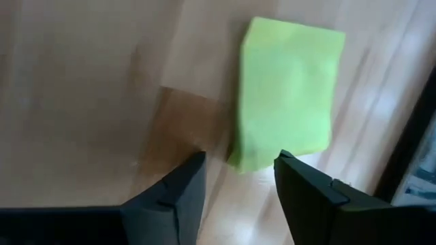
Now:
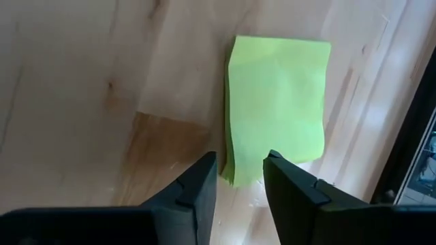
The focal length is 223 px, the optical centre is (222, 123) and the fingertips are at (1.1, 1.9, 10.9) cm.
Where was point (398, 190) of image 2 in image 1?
[401, 178]
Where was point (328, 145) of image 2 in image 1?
[337, 135]
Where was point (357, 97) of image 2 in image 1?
[371, 82]
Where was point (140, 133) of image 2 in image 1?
[163, 107]
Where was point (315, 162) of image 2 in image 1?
[322, 154]
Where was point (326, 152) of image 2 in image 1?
[335, 142]
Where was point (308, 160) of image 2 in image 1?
[314, 152]
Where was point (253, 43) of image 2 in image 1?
[270, 27]
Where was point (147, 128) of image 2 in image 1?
[169, 103]
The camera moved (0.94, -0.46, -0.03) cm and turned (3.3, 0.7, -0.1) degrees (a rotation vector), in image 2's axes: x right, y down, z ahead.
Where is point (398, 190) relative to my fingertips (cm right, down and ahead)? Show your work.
Match in image 1: (401, 178)
Lens distortion: small
Without the rotation = (401, 178) rotated by (-3.3, -0.7, 0.1) degrees = (399, 192)
Parallax in y = 192 - 190 = 2 px, too small to triangulate
Depth by eye ≈ 24.9 cm
Right of the camera ≈ 19.8 cm
Down from the camera ≈ 7.6 cm
From the fingertips = (right, down, depth) - fingertips = (19.8, 7.6, 24.9) - (1.1, 1.9, 10.9) = (18.7, 5.7, 14.0) cm
Between the fingers? no
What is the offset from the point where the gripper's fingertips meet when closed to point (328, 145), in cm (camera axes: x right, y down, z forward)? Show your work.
Match in image 1: (337, 135)
Lens distortion: small
Without the rotation = (337, 135) rotated by (-3.3, -0.7, 0.1) degrees = (334, 148)
Parallax in x = 334 - 328 = 6 px, too small to triangulate
Depth by eye ≈ 17.2 cm
Right of the camera = (x - centre x) · depth / focal length = (328 - 222) · 17.2 / 223 = 8.2 cm
Down from the camera = (y - centre y) · depth / focal length = (145 - 123) · 17.2 / 223 = 1.7 cm
From the fingertips = (right, down, depth) - fingertips = (8.2, 1.7, 17.2) - (1.1, 1.9, 10.9) = (7.1, -0.2, 6.3) cm
Between the fingers? no
